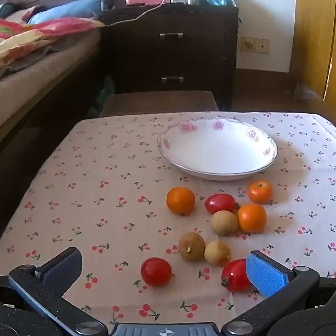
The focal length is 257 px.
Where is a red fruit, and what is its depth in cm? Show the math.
Location: (155, 272)
Edges: (141, 275), (171, 268)
Apparent span = sqrt((171 - 141)^2 + (275 - 268)^2) = 31 px
Real span ≈ 2.9 cm
Distance = focal length * real span / apparent span = 257 * 2.9 / 31 = 24.0 cm
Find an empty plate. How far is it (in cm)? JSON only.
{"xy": [264, 140], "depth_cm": 39.9}
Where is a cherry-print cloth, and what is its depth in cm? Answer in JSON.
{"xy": [85, 181], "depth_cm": 36.8}
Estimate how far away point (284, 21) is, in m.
1.129
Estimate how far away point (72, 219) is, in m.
0.308
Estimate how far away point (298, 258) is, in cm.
25.2
